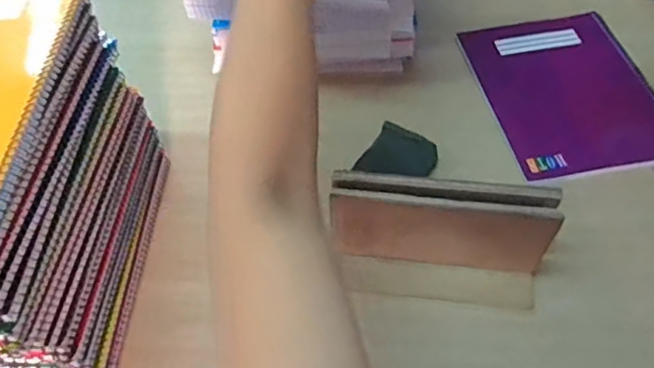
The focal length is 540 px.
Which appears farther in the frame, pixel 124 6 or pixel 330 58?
pixel 124 6

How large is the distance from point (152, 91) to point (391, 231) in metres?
0.413

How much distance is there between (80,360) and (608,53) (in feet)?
2.405

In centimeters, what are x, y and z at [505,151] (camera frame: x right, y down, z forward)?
(21.6, -4.0, 65.7)

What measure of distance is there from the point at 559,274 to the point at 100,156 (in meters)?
0.467

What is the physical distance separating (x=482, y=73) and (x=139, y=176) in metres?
0.462

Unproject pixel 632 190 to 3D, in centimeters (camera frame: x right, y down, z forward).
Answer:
(34.7, 0.7, 61.4)

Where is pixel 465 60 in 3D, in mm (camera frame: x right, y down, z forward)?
(191, -170, 746)

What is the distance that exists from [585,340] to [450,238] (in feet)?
0.557

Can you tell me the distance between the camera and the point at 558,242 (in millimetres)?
582

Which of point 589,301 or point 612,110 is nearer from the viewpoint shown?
point 589,301

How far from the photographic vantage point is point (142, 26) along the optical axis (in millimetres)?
824

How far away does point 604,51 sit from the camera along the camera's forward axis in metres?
0.742

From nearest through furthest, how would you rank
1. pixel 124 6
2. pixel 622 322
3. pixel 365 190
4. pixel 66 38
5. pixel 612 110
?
pixel 66 38 → pixel 365 190 → pixel 622 322 → pixel 612 110 → pixel 124 6

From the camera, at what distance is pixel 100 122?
48.6 centimetres

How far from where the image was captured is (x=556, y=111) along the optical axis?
70.2 centimetres

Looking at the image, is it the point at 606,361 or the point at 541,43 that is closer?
the point at 606,361

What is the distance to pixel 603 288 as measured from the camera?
56.0cm

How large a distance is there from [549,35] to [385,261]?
44.5 cm

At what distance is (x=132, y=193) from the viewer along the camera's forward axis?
0.550 metres

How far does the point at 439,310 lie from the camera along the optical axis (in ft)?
1.784

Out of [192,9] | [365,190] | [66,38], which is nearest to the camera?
[66,38]

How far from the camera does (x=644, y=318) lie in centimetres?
54.4
